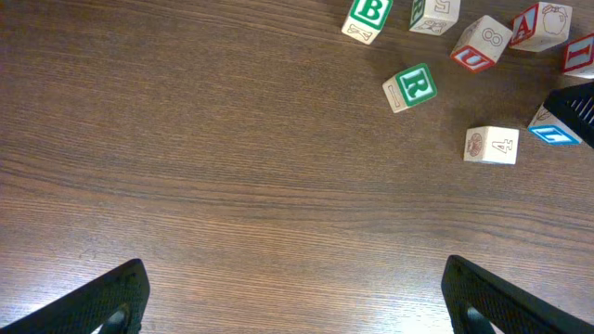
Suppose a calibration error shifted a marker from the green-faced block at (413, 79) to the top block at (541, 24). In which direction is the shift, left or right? Right.
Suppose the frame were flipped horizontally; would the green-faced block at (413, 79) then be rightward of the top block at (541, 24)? Yes.
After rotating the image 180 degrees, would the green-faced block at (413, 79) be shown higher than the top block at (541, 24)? Yes.
